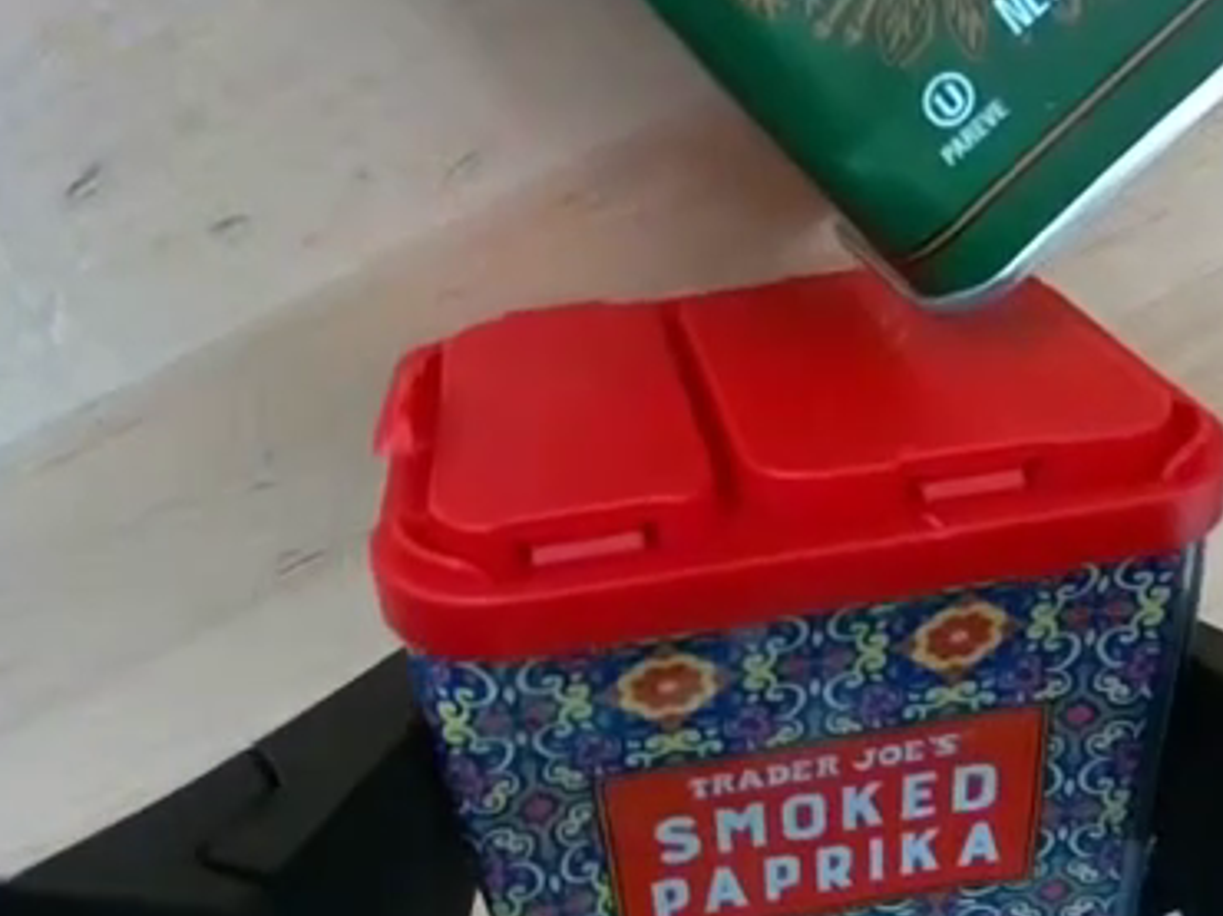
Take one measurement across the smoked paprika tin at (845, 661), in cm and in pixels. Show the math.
True size: about 5.6 cm
Opposite edges: (414, 661), (1175, 661)
Size in pixels = 1175 - 414 = 761 px
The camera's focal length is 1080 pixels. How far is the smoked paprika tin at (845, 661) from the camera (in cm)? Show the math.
Depth = focal length * true size / size in pixels = 1080 * 5.6 / 761 = 7.9 cm
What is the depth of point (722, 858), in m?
0.084
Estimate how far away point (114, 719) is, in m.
0.121
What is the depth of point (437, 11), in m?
0.093
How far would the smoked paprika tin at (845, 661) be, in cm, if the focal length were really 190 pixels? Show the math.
Depth = focal length * true size / size in pixels = 190 * 5.6 / 761 = 1.4 cm
